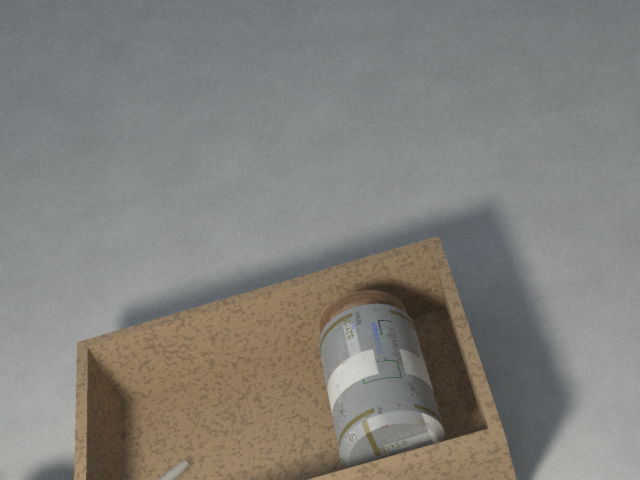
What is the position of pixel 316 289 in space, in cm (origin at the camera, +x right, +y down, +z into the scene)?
(-0.3, 3.9, 90.7)

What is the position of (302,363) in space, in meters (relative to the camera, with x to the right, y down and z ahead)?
(-0.014, 0.101, 0.940)

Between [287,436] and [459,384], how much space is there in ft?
0.454

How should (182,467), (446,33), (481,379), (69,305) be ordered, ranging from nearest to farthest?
(481,379) → (182,467) → (69,305) → (446,33)

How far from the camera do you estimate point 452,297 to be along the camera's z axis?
0.850m

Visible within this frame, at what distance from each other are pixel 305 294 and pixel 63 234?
346 millimetres

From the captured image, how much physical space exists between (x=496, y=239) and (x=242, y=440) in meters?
0.278

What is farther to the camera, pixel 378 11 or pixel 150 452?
pixel 378 11

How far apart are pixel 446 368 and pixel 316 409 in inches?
4.19

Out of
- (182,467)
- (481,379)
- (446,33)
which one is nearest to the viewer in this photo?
(481,379)

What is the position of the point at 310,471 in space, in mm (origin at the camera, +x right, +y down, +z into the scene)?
(-7, 173, 861)

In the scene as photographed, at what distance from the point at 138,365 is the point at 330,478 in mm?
238

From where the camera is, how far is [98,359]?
924 mm

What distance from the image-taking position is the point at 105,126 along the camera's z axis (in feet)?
4.154

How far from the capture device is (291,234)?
3.478ft

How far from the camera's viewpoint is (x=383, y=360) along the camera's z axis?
0.822 m

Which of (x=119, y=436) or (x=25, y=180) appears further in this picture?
(x=25, y=180)

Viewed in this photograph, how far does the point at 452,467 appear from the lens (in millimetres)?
766

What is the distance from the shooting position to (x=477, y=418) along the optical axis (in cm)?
85.6

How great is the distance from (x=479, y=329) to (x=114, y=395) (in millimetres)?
303

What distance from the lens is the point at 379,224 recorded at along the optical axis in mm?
1039

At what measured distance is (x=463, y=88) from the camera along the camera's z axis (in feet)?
3.768
